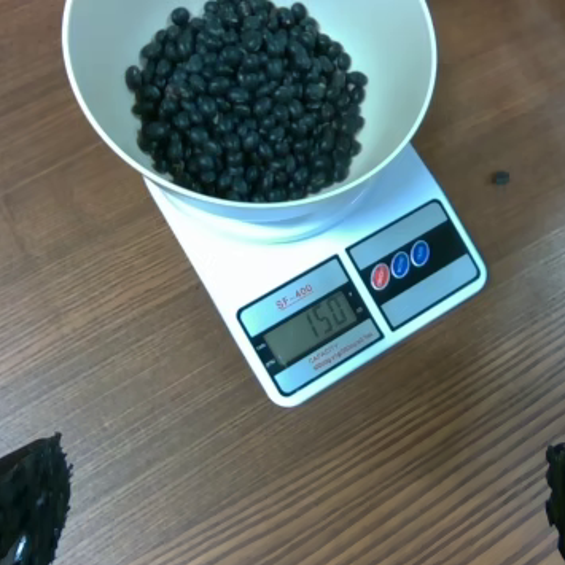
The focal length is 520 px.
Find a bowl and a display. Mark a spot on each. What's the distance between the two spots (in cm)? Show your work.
Bowl: pixel (384, 31), depth ≈ 27.4 cm
Display: pixel (327, 319), depth ≈ 29.4 cm
Gap across the image ≈ 15.8 cm
Depth gap = 29.4 − 27.4 = 2.0 cm
Total distance = √(gap across the image² + depth gap²) = √(15.8² + 2.0²) = 15.9 cm
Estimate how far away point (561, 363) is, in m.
0.33
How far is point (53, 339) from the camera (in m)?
0.29
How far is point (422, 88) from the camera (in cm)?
24.2
